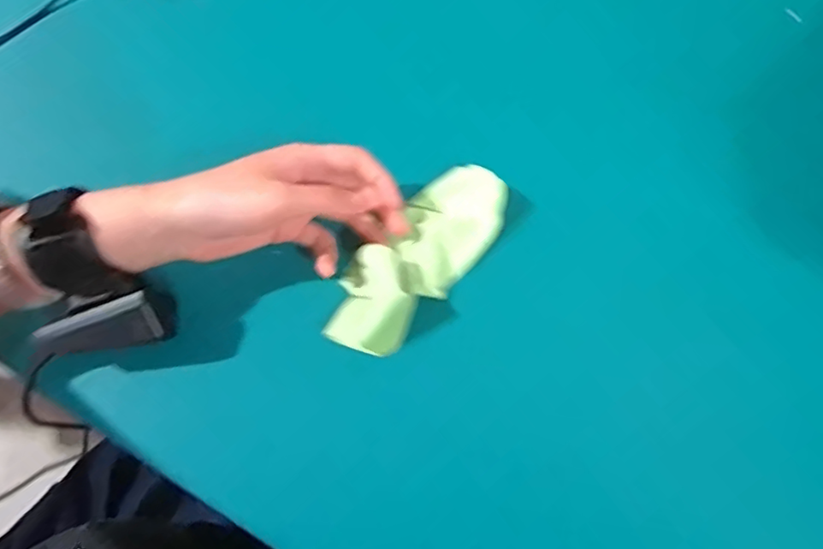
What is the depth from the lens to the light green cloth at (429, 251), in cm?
37.4
